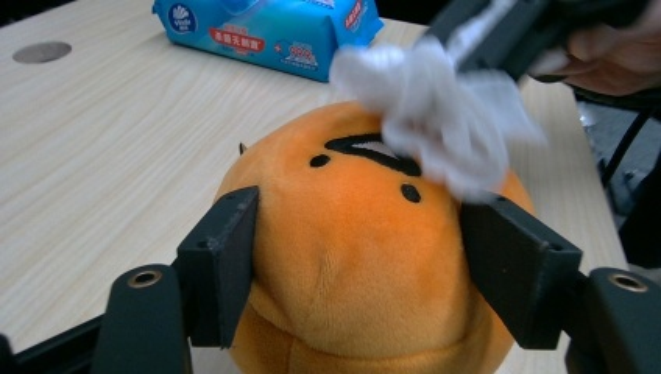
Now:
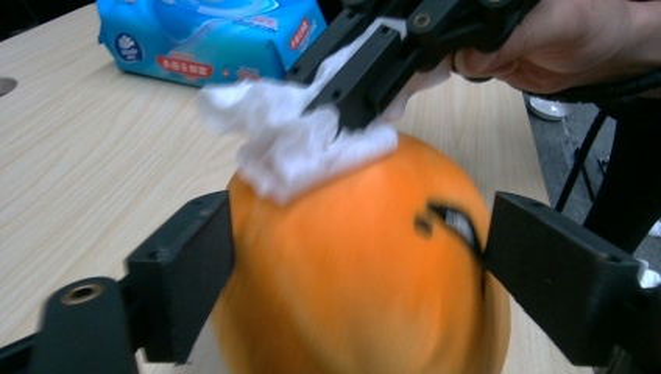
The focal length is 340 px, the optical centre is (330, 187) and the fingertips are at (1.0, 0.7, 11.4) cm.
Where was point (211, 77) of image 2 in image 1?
[262, 51]
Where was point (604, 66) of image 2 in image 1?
out of view
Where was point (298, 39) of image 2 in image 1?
[352, 19]
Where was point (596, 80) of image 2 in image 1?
out of view
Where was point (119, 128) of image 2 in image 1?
[171, 95]
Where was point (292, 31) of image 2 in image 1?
[347, 10]
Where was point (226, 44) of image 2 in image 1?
[282, 18]
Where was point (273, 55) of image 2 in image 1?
[329, 32]
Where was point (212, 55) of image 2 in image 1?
[266, 29]
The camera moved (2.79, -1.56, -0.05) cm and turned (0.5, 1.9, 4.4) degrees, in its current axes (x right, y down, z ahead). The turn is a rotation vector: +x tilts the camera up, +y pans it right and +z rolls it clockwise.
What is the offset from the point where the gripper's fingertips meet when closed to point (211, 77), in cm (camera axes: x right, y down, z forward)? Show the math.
Match in image 1: (262, 51)
Lens distortion: small
With the camera's turn undone = (262, 51) rotated by (-0.5, -1.9, -4.4) degrees = (240, 59)
Parallax in x = 240 - 211 = 29 px
Pixels from centre = 240 - 330 = -90 px
Depth = (focal length × move right - pixels from centre × move ahead) / parallax = (340 × 2.79 - (-90) × (-0.05)) / 29 = (948.6 - 4.5) / 29 = 944.1 / 29 = 32.6 cm
Right of the camera ≈ -11.5 cm
Down from the camera ≈ -10.7 cm
Offset = (right, down, depth) - fingertips = (-11.5, -10.7, 32.6) - (1.0, 0.7, 11.4) = (-12.5, -11.4, 21.2) cm
Is that point where the fingertips would close? no
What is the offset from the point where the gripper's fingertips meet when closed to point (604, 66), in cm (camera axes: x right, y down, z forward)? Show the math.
Match in image 1: out of view, so can't triangulate
Depth ≈ 17.9 cm
Right of the camera ≈ 14.6 cm
Down from the camera ≈ -6.5 cm
Offset = (right, down, depth) - fingertips = (14.6, -6.5, 17.9) - (1.0, 0.7, 11.4) = (13.6, -7.2, 6.5) cm
Is that point where the fingertips would close? no
